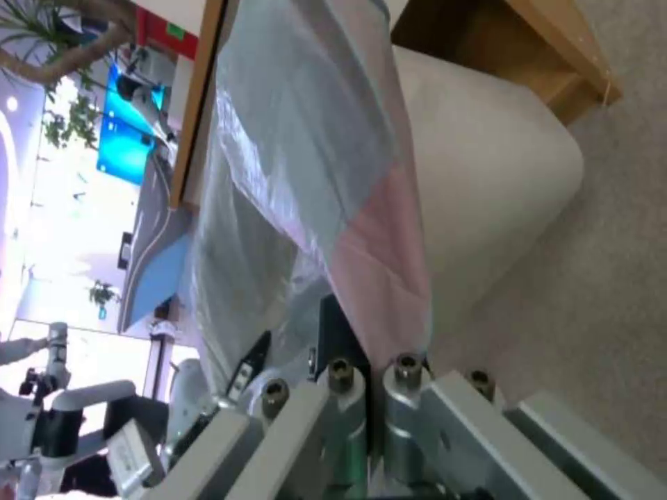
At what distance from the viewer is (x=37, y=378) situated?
1498 millimetres

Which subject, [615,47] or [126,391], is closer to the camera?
[615,47]

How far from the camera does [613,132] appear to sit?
398 millimetres

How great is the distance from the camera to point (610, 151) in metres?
0.398

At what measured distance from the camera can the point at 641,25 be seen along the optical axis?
1.284 feet

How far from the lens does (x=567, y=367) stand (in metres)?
0.396

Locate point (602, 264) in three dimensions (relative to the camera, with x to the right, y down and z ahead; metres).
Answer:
(0.309, 0.012, 0.386)

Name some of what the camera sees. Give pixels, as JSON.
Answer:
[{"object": "trash can", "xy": [487, 181]}]

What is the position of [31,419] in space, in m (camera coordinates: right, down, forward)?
(-1.337, 0.562, 1.479)

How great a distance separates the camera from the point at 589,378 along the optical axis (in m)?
0.375

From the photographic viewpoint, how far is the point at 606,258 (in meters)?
0.382

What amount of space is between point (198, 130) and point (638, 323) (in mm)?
505

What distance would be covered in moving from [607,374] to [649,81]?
25.1 centimetres

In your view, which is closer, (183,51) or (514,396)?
(514,396)

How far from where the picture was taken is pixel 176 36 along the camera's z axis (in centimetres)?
82.8

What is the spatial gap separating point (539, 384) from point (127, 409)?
2193 millimetres

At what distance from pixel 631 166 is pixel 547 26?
157mm

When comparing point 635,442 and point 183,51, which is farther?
point 183,51
